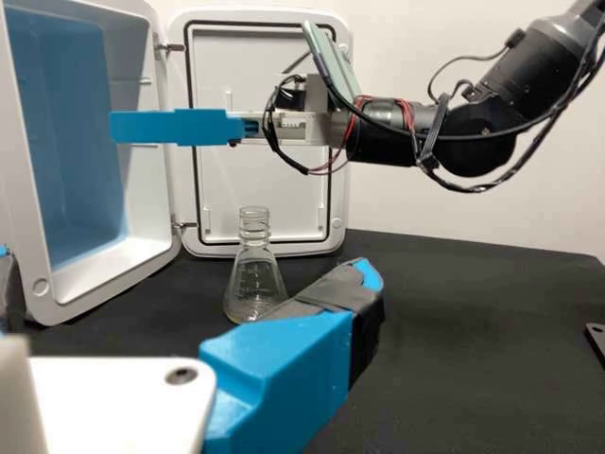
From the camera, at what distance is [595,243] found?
75.1 cm

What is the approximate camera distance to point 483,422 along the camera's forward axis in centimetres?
35.2

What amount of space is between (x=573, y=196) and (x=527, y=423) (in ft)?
1.717

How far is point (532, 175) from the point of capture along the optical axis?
739 mm

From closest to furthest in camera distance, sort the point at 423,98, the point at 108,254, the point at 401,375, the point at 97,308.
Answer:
the point at 401,375 → the point at 97,308 → the point at 108,254 → the point at 423,98

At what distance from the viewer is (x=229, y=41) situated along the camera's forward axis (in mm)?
592

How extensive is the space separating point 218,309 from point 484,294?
35.4 centimetres

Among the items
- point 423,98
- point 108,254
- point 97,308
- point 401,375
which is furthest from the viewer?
point 423,98

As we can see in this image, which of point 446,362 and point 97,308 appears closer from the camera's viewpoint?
point 446,362

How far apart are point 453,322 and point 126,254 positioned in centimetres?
45.6

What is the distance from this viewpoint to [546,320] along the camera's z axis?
20.38 inches

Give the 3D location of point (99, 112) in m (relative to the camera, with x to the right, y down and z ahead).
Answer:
(-0.297, -0.173, 0.635)

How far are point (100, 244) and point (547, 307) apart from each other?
638 millimetres

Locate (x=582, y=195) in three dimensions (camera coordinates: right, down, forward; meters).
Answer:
(0.483, -0.057, 0.733)

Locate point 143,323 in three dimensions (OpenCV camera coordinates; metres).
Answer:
(-0.180, 0.109, 0.488)

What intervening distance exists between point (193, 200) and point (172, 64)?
19.4cm

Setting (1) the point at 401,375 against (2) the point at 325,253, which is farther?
(2) the point at 325,253

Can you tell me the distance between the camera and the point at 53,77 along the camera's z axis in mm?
642

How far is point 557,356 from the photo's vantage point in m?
0.447

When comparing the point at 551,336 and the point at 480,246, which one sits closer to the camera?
the point at 551,336

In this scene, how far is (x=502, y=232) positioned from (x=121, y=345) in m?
0.657

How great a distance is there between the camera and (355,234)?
0.811m

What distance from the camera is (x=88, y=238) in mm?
672
